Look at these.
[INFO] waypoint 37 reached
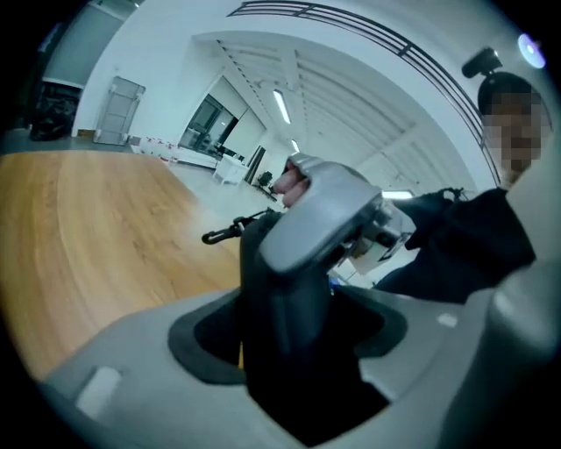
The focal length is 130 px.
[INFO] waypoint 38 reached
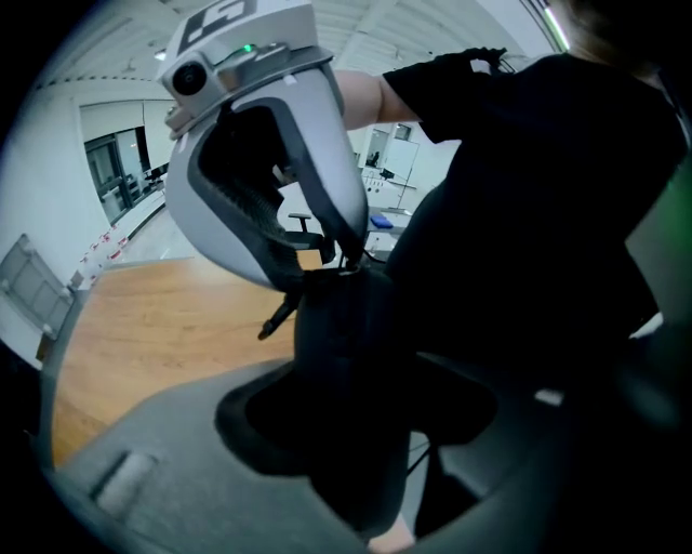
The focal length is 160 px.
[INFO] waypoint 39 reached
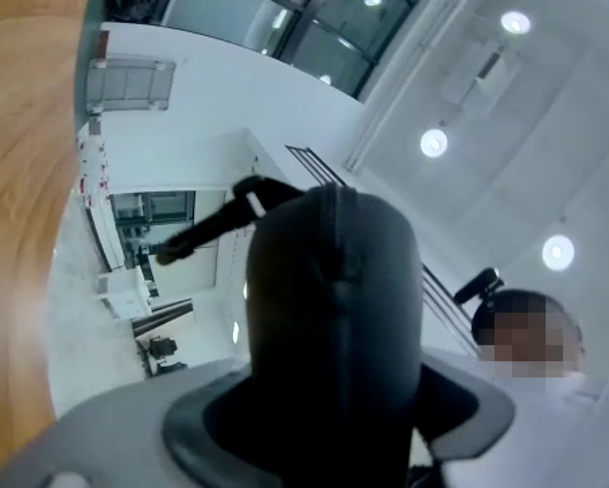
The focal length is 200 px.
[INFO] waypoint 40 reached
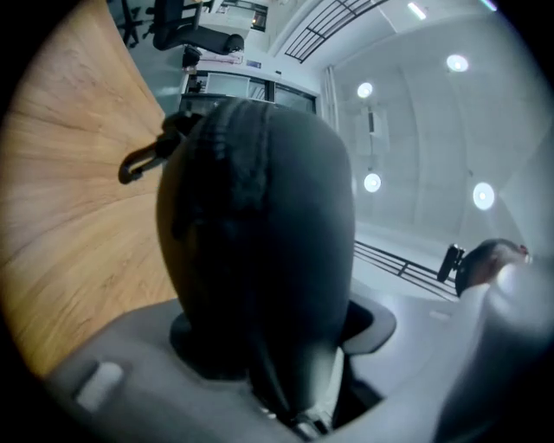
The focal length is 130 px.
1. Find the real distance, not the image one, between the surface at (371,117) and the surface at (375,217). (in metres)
About 2.87 metres.
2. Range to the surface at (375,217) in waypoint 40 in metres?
About 3.30 metres.
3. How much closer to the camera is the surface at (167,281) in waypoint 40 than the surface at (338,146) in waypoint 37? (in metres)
2.20 metres.
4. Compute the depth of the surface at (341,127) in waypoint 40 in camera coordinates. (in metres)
About 3.57 metres.
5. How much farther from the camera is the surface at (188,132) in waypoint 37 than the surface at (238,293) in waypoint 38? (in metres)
2.07 metres.
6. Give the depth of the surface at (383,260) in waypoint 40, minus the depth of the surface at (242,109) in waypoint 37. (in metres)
-1.31 metres.
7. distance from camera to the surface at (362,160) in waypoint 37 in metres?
About 2.52 metres.
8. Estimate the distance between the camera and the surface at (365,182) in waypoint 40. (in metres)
About 3.38 metres.
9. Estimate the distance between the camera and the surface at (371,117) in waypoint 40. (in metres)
About 2.63 metres.
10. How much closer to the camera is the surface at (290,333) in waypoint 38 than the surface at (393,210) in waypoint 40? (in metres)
2.48 metres.
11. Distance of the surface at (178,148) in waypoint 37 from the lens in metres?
About 2.31 metres.
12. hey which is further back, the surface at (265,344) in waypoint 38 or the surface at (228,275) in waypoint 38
The surface at (228,275) in waypoint 38.
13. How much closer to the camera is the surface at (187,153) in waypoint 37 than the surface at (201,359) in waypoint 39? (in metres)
1.48 metres.
